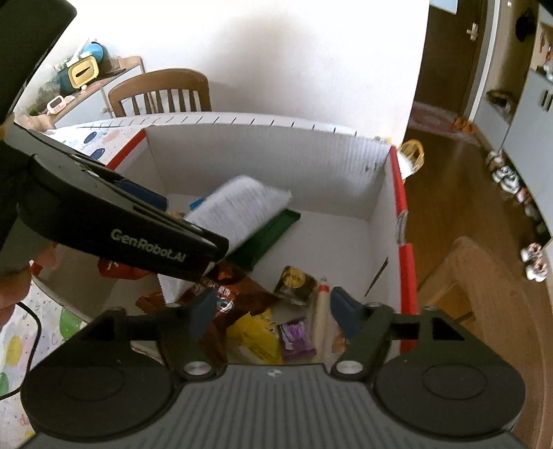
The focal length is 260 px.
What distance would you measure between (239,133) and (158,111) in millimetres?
788

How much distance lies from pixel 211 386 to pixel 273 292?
0.580 feet

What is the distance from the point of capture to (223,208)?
194 mm

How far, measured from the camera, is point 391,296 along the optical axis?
0.14m

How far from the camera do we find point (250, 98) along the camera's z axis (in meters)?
1.07

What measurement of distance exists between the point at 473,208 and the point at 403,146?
764 mm

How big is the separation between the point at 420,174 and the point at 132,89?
1.67 m

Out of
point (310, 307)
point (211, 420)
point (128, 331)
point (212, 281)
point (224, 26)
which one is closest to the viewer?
point (211, 420)

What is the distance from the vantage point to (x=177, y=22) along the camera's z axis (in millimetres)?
798

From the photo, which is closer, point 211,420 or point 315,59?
point 211,420

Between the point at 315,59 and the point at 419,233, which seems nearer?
the point at 315,59

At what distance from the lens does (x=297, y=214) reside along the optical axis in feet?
0.94

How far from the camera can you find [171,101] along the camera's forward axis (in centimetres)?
78.8

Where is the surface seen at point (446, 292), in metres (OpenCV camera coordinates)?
(0.242, 0.086, 0.297)

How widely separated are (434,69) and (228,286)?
2.77 meters

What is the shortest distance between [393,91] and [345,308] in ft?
3.60

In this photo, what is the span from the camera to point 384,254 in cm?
18.7

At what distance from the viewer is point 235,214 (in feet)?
0.64

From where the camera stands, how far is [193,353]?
0.204 ft

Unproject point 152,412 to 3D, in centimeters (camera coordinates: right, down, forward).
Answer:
(-2.4, 3.6, 3.8)

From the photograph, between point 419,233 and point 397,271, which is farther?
point 419,233

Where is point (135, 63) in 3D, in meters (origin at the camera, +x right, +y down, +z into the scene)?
(-0.681, -0.824, 0.938)

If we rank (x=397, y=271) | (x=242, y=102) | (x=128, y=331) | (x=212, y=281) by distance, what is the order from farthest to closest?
(x=242, y=102)
(x=212, y=281)
(x=397, y=271)
(x=128, y=331)
